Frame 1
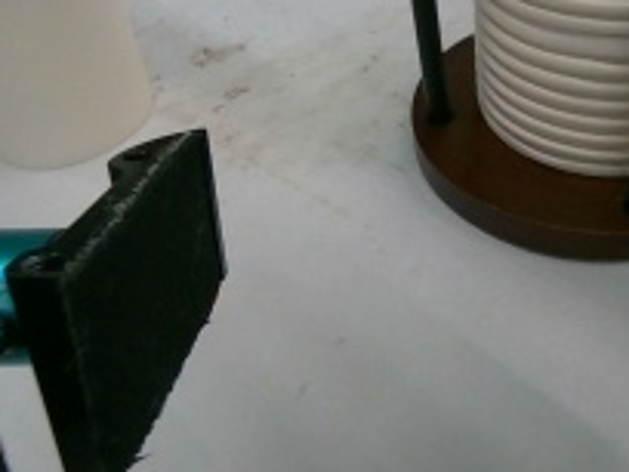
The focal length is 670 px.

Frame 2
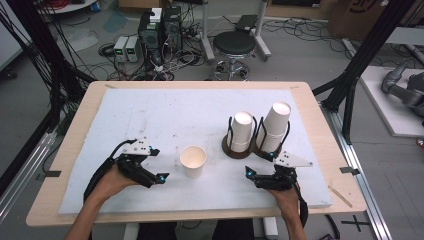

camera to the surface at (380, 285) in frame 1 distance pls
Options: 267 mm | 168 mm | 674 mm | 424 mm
168 mm
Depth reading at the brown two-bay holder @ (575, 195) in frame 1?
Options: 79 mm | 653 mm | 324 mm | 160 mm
160 mm
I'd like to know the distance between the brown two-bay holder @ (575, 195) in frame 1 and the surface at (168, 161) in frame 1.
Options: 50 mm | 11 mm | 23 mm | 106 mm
106 mm
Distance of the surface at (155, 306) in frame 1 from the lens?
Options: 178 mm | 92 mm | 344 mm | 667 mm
92 mm
